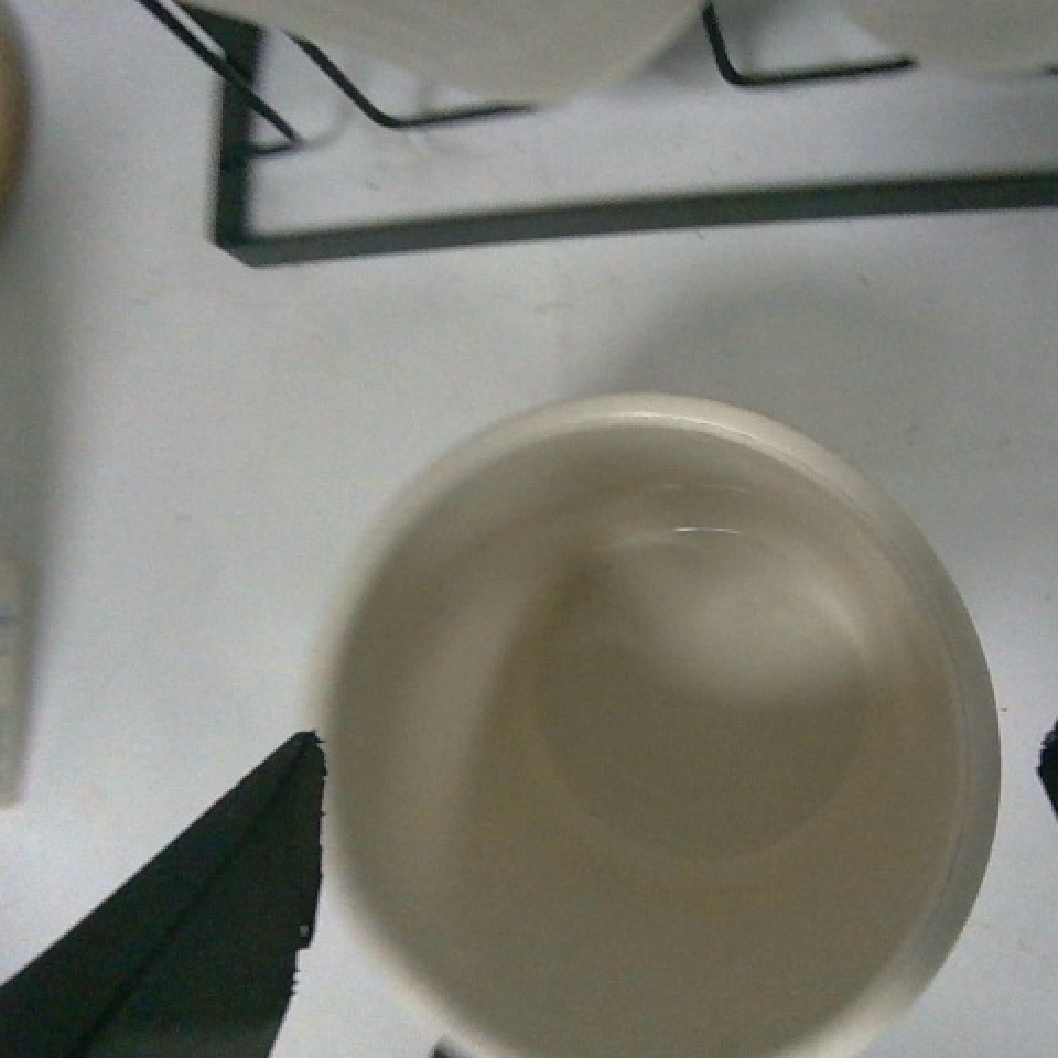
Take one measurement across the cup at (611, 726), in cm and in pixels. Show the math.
Actual size ~ 8.9 cm
Edges: (320, 726), (995, 726)
Apparent size = 995 - 320 = 675 px
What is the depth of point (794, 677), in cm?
19.1
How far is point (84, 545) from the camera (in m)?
0.250
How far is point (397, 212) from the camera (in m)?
0.226
